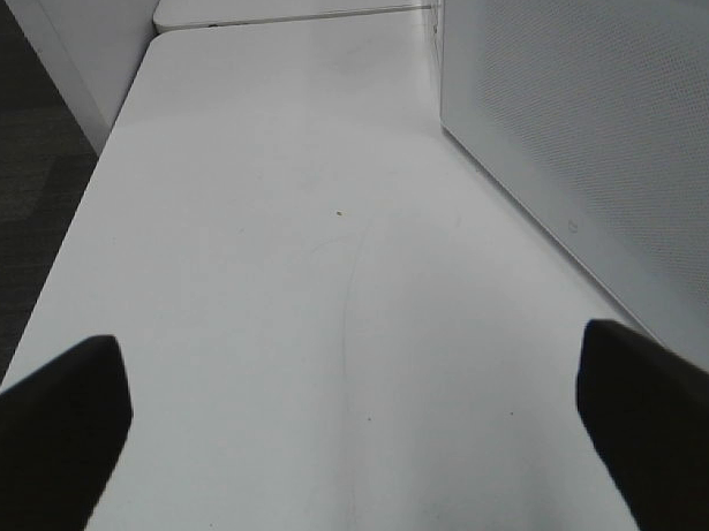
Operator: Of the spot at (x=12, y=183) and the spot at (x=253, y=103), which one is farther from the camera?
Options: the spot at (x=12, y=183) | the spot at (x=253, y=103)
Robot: the spot at (x=12, y=183)
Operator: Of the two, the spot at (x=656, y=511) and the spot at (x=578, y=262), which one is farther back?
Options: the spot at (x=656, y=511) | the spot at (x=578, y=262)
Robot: the spot at (x=578, y=262)
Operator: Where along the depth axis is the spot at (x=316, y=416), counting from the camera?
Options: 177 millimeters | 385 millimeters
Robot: 385 millimeters
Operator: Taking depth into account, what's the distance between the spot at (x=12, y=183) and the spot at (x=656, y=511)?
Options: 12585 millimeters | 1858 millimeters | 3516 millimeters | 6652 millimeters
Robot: 1858 millimeters
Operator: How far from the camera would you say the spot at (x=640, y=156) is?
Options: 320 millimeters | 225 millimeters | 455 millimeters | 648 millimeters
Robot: 320 millimeters
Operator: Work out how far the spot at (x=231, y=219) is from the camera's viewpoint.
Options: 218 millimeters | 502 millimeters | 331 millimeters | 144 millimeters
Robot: 502 millimeters
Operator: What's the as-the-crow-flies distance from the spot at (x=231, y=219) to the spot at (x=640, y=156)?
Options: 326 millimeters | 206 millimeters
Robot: 326 millimeters
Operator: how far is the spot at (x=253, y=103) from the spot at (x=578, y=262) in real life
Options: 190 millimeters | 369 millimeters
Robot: 369 millimeters
